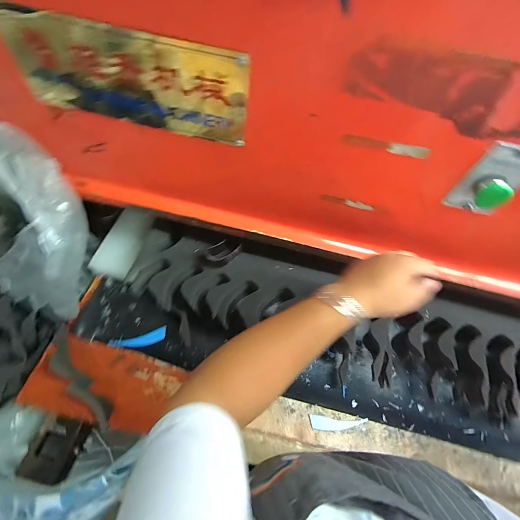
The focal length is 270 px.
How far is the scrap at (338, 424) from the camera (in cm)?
45.9
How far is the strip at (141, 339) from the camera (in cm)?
50.7
